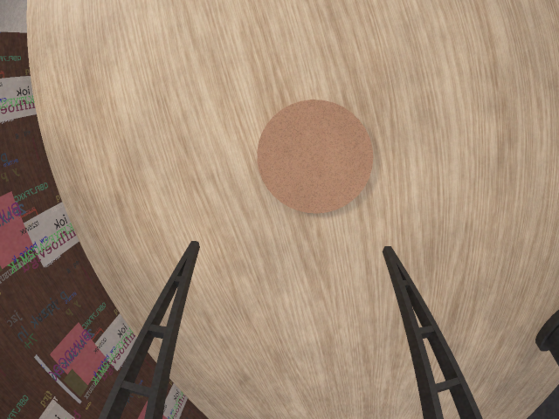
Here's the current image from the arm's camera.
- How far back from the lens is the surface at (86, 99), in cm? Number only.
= 19.4
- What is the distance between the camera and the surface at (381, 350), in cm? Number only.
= 26.0
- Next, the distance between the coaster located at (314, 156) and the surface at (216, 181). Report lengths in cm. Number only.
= 8.2
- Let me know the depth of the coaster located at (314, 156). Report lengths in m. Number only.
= 0.186
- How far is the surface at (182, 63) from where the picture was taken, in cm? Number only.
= 17.4
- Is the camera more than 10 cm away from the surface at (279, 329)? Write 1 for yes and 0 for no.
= 1
